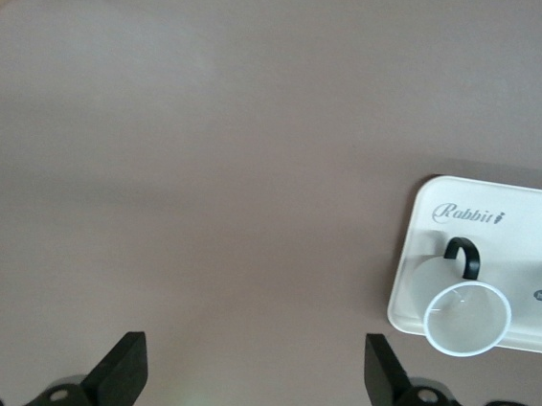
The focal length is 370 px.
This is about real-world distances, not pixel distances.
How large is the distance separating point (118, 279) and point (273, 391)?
28.3cm

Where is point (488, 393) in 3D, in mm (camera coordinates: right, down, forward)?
(319, 278, 524)

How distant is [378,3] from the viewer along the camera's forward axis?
411 mm

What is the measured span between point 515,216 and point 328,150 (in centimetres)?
24.8

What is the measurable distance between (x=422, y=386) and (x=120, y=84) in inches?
18.18

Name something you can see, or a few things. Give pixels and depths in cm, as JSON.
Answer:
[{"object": "cup", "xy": [466, 317], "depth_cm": 46.4}]

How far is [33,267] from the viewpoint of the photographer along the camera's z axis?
1.738 ft

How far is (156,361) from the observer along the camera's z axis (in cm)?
55.4

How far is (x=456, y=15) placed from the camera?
40.8 centimetres

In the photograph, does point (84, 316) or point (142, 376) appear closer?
point (142, 376)

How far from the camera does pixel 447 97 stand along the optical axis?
429 mm

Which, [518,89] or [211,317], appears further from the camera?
[211,317]

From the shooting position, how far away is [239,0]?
42.2 centimetres

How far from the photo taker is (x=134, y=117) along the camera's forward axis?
46.5cm

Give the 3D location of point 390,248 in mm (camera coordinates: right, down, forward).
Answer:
(156, 60, 482)

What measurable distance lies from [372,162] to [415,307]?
207mm

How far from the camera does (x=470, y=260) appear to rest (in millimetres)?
398

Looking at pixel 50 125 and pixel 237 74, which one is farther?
pixel 50 125
